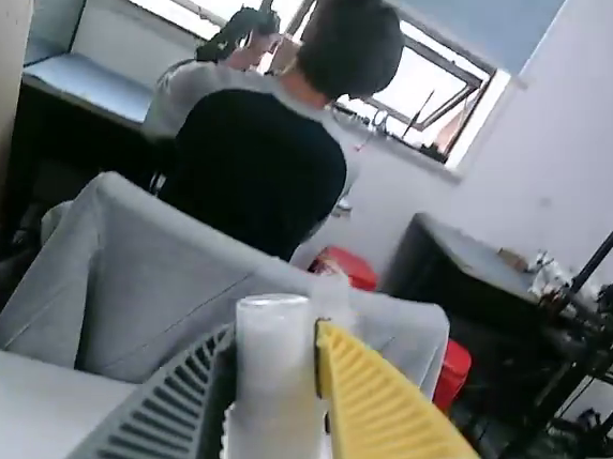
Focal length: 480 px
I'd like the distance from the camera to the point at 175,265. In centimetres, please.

The depth is 54.2 cm.

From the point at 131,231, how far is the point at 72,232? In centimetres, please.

It comes to 6.3 cm.

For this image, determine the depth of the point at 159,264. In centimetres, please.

That's 54.0 cm.

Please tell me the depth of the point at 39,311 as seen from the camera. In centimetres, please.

About 53.5 cm.

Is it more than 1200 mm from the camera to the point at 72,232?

No.

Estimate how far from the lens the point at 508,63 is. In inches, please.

Estimated at 81.5 in.

